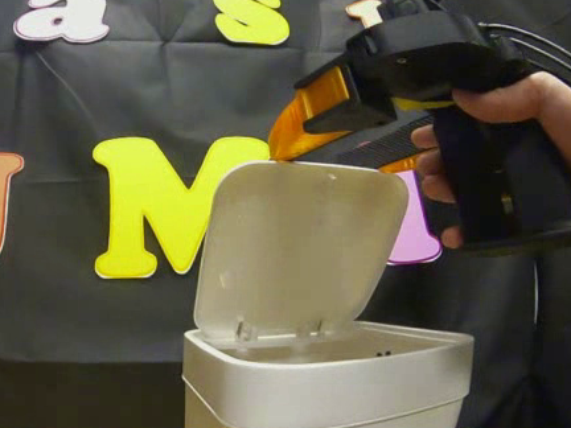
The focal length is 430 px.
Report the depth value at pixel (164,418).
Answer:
626 mm.
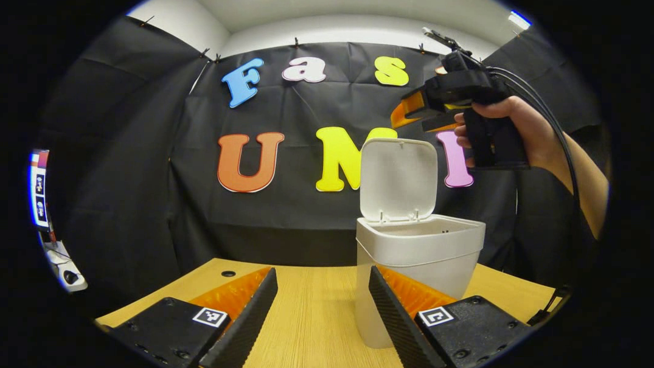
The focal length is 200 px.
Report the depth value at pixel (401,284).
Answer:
112 mm.
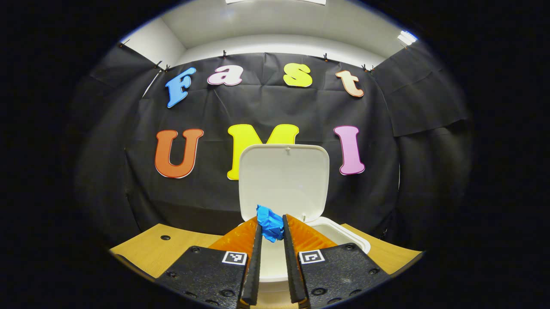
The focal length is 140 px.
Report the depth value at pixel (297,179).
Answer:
266 mm.
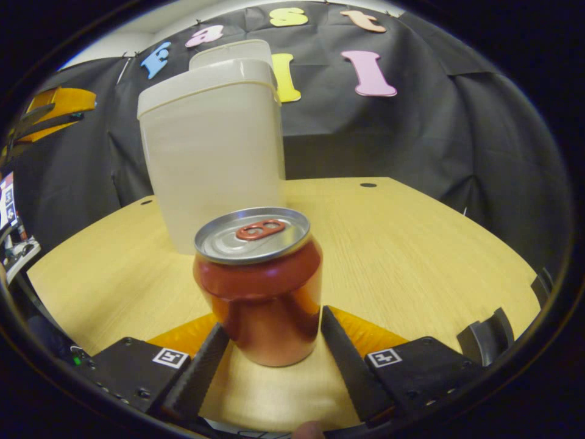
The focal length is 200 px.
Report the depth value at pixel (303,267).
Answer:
84 mm.
